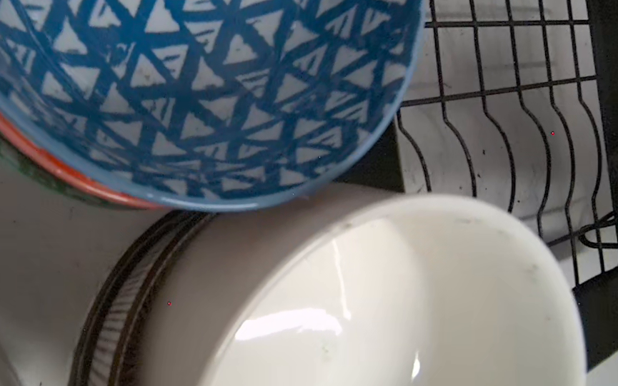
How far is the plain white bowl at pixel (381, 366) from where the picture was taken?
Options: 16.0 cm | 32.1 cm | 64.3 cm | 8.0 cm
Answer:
16.0 cm
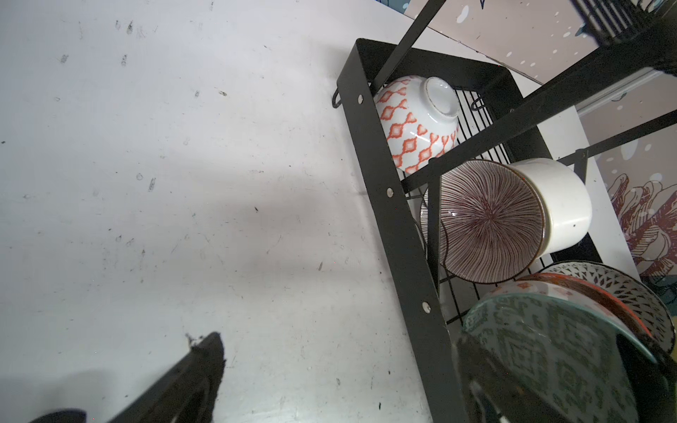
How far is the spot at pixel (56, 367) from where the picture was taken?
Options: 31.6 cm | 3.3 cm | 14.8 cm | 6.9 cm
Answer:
14.8 cm
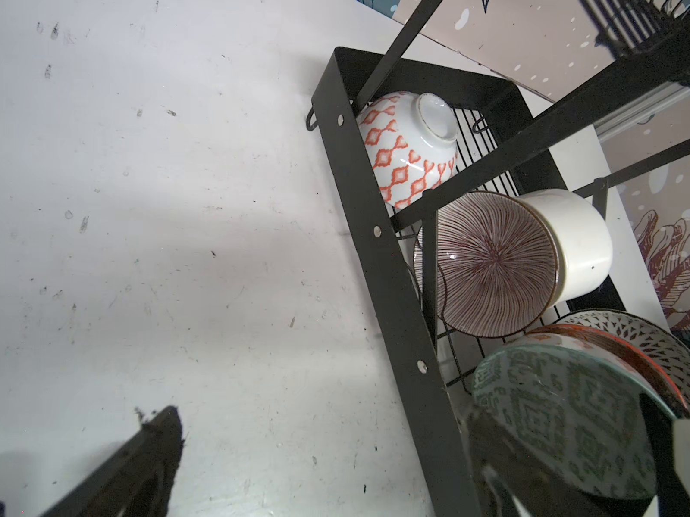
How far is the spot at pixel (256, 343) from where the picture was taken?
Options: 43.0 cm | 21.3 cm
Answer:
21.3 cm
